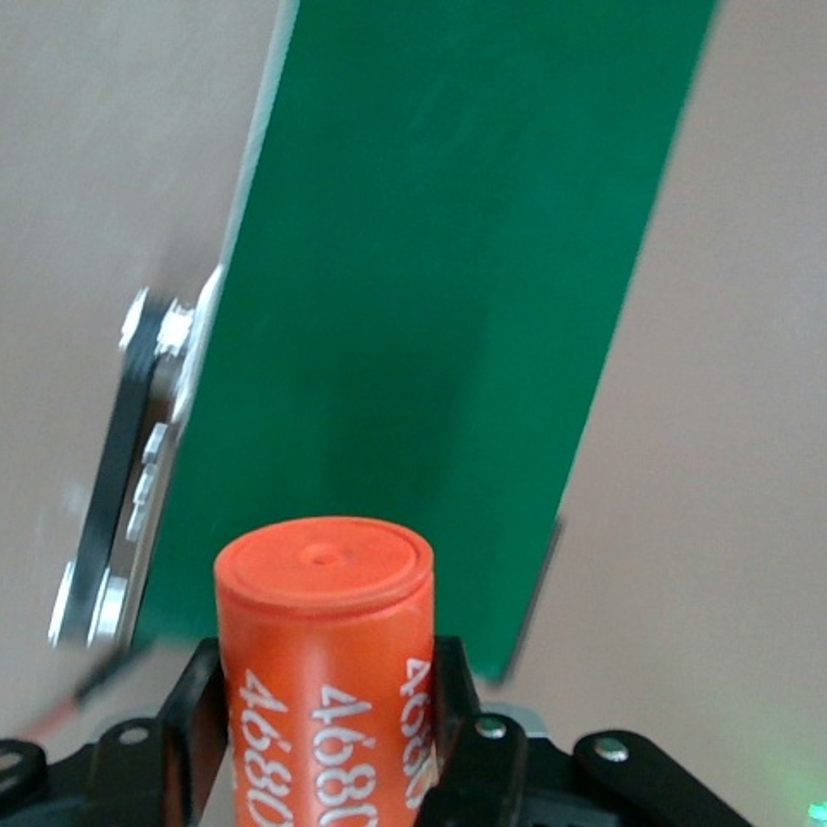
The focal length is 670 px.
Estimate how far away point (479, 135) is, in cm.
23.0
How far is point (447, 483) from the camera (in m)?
0.253
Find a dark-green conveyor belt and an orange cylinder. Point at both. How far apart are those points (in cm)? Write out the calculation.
Dark-green conveyor belt: pixel (455, 259), depth ≈ 23.6 cm
Orange cylinder: pixel (326, 672), depth ≈ 12.6 cm
Offset across the image ≈ 11.2 cm
Depth offset = 23.6 − 12.6 = 11.0 cm
Total distance = √(offset across the image² + depth offset²) = √(11.2² + 11.0²) = 15.7 cm
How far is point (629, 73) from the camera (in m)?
0.237
